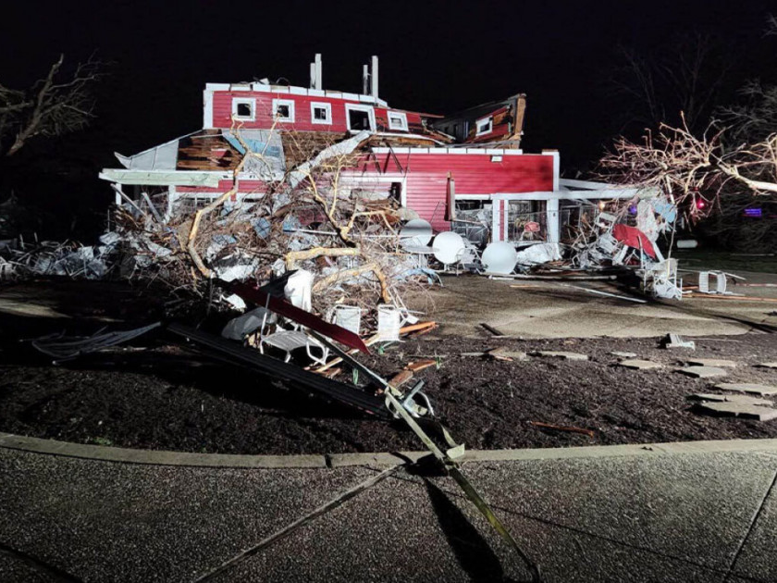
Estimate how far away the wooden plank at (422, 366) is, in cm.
566.8
